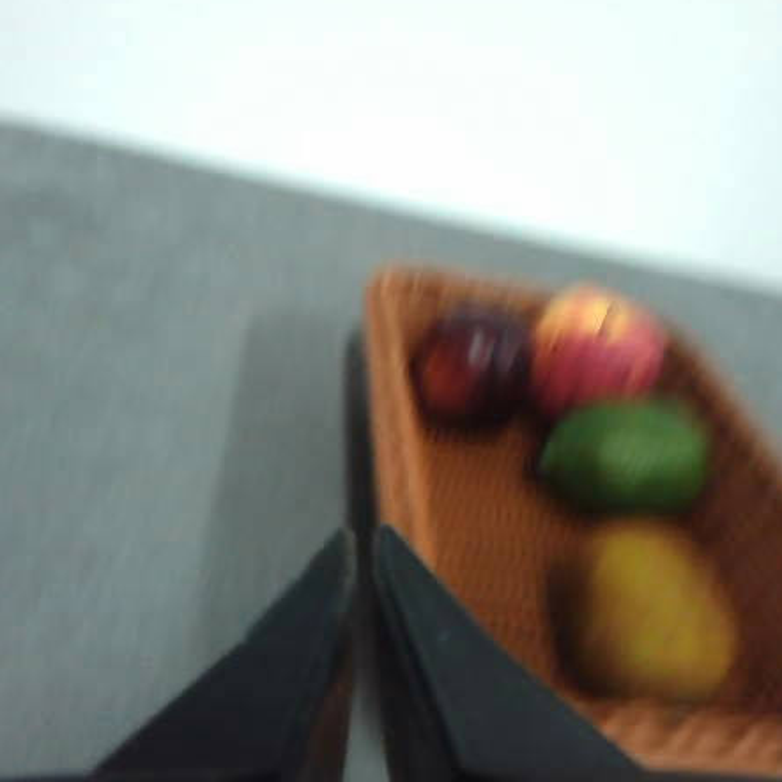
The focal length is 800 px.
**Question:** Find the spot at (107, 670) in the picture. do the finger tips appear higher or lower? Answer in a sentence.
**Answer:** The finger tips are higher in the picture.

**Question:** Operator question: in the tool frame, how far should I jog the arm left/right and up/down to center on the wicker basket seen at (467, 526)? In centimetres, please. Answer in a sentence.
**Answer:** Aligning the claw with the wicker basket seen at (467, 526) in gripper coordinates takes 4.5 cm to the right and 12.8 cm down.

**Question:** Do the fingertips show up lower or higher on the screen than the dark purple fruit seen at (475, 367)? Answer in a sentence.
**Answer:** In the shot, the fingertips appear lower than the dark purple fruit seen at (475, 367).

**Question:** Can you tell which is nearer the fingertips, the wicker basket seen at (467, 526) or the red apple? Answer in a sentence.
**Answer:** The wicker basket is closer.

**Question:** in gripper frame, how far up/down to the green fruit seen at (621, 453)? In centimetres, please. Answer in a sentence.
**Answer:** In the end effector's frame, the vertical correction needed to align with the green fruit seen at (621, 453) is 9.6 cm down.

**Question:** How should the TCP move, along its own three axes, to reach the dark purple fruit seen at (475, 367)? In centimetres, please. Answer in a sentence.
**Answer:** Move 5.3 cm to the right, 7.1 cm down and 26.3 cm forward.

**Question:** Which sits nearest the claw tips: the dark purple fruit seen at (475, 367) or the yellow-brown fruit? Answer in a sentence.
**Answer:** The yellow-brown fruit is nearer.

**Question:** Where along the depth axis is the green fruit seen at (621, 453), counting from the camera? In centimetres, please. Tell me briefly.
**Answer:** Looks like 36.2 cm.

